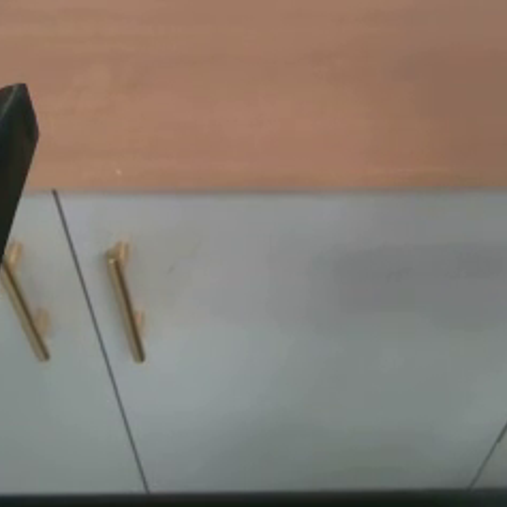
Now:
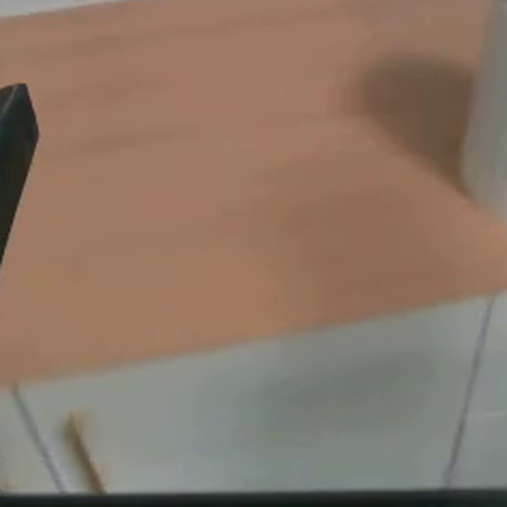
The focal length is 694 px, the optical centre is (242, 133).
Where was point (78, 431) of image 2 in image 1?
[121, 263]
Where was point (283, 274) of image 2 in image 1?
[387, 120]
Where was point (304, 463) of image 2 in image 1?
[364, 356]
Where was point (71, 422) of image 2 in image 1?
[115, 253]
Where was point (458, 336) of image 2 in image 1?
out of view
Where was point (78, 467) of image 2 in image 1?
[117, 304]
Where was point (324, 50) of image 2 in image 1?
out of view
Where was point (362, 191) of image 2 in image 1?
[495, 48]
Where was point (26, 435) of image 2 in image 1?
[64, 256]
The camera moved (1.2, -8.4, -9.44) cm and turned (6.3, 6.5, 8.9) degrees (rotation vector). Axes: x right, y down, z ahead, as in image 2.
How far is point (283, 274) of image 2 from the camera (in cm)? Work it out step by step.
Match in image 1: (387, 120)
Lens distortion: small
Corrected for the turn = (387, 120) rotated by (-6.3, -6.5, -8.9) degrees = (309, 180)
Disparity in y = 180 - 274 = -94 px
Pixels from centre = 180 - 133 = 47 px
Depth = (focal length * move down - pixels from centre * move ahead) / disparity = (694 * (-8.4) - 47 * (-9.44)) / (-94) = (-5829.6 - (-443.68)) / (-94) = -5385.92 / (-94) = 57.3 cm
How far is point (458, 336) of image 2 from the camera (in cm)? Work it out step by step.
Match in image 1: out of view, so can't triangulate
Depth ≈ 61.8 cm
